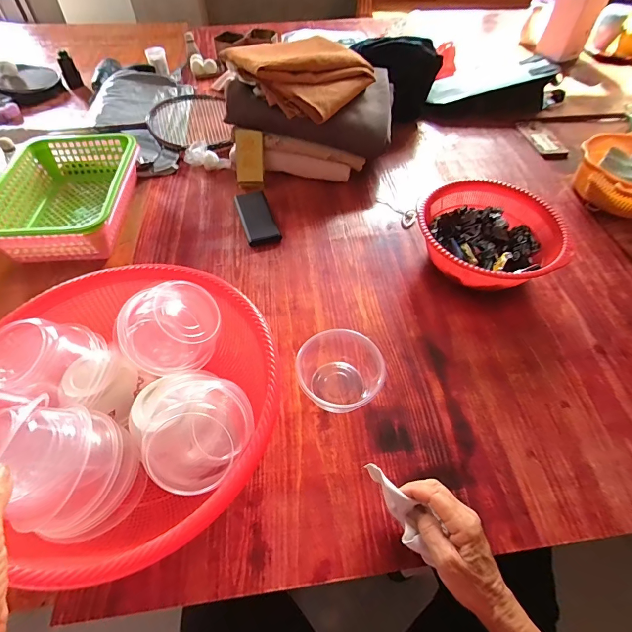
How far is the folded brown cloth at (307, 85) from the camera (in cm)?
76.5
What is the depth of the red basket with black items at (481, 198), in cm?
65.0
